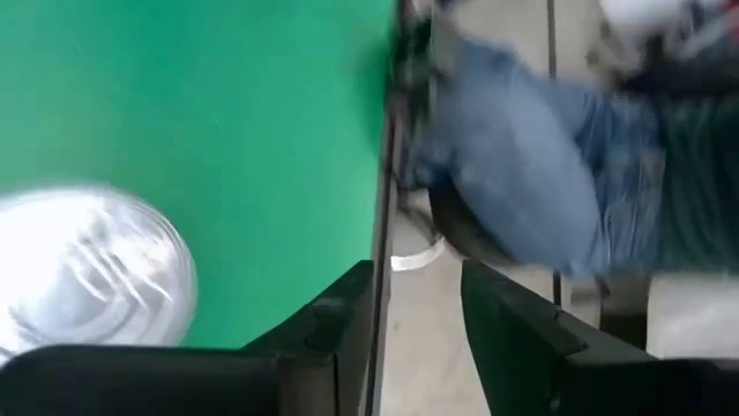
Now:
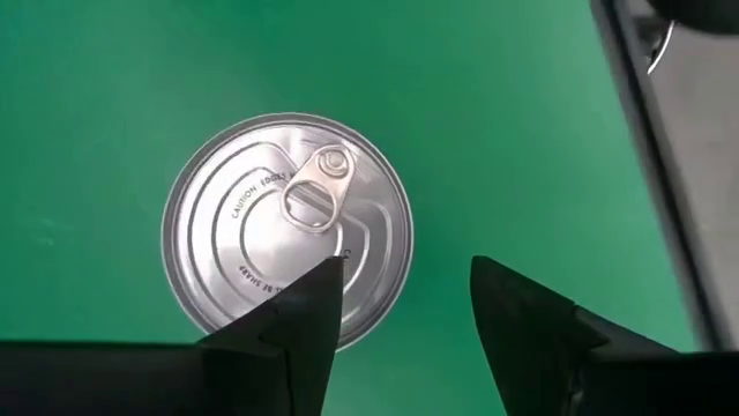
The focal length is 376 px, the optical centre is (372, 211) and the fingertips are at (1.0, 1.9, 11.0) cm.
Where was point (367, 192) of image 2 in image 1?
[159, 280]
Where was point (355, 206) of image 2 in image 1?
[144, 289]
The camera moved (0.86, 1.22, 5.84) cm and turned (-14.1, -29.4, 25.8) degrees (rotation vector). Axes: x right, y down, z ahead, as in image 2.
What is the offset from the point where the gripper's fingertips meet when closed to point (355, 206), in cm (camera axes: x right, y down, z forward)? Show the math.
In image 1: (144, 289)
Lens distortion: small, but there's too little parallax to triangulate reliably
Estimated depth: about 13.4 cm
Right of the camera = (x - centre x) * depth / focal length = (355 - 372) * 13.4 / 376 = -0.6 cm
Down from the camera = (y - centre y) * depth / focal length = (206 - 211) * 13.4 / 376 = -0.2 cm
Offset = (right, down, depth) - fingertips = (-0.6, -0.2, 13.4) - (1.0, 1.9, 11.0) = (-1.6, -2.1, 2.4) cm
Between the fingers? no
